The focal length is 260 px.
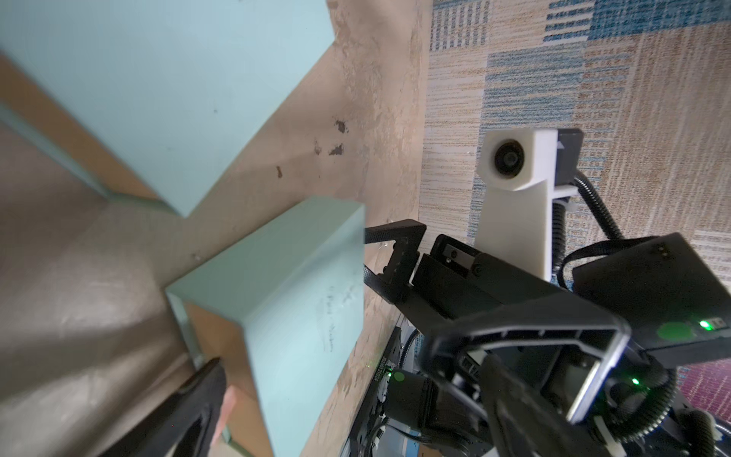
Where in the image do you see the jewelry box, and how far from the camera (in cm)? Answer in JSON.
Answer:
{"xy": [292, 285], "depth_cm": 9.2}

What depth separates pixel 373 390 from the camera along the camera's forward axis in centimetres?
34.3

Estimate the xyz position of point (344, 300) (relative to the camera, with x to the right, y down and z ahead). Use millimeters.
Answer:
(-5, 39, 136)

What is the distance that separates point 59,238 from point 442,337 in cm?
11.4

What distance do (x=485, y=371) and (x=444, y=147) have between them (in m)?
0.504

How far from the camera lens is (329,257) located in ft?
0.379

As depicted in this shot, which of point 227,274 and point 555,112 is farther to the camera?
point 555,112

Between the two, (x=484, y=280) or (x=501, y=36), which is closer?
(x=484, y=280)

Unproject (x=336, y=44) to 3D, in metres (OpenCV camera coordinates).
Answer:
(-0.011, -0.113, 0.174)

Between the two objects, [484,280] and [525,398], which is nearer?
[525,398]

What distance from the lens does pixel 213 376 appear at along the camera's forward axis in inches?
3.08

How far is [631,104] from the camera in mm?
401

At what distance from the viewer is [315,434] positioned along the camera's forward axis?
211 millimetres

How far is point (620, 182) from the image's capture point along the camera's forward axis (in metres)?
0.429

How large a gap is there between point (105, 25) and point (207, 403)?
87mm

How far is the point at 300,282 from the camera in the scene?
0.097 metres

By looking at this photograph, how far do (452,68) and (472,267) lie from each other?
17.76 inches

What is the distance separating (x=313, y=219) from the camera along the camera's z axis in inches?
5.11
